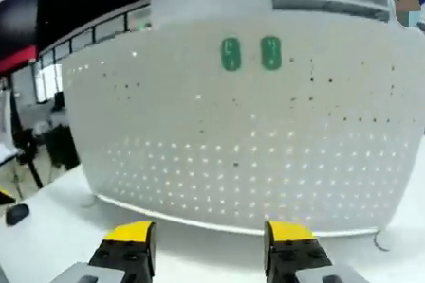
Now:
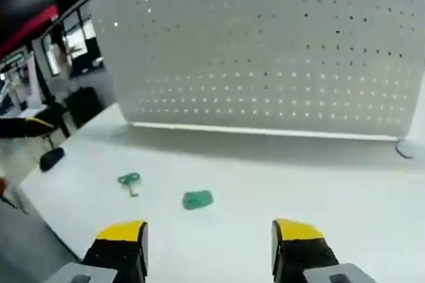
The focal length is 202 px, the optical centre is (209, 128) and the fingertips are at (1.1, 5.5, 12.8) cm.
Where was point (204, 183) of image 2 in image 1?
out of view
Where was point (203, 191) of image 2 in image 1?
out of view
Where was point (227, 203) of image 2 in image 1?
out of view
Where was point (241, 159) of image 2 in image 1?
[202, 261]
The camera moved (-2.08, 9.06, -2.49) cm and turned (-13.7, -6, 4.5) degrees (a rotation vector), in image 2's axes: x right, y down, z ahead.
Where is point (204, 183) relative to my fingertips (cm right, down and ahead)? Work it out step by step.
Match in image 1: out of view, so can't triangulate
Depth: about 31.9 cm
Right of the camera = (x - centre x) * depth / focal length = (204 - 209) * 31.9 / 202 = -0.8 cm
Down from the camera = (y - centre y) * depth / focal length = (183 - 128) * 31.9 / 202 = 8.7 cm
Offset = (right, down, depth) - fingertips = (-0.8, 8.7, 31.9) - (1.1, 5.5, 12.8) = (-1.9, 3.2, 19.1) cm
Between the fingers? no
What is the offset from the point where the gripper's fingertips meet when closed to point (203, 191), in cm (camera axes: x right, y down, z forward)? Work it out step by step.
Match in image 1: out of view, so can't triangulate
Depth: about 29.2 cm
Right of the camera: about -0.9 cm
Down from the camera: about 9.4 cm
Offset = (right, down, depth) - fingertips = (-0.9, 9.4, 29.2) - (1.1, 5.5, 12.8) = (-2.0, 3.9, 16.4) cm
Between the fingers? no
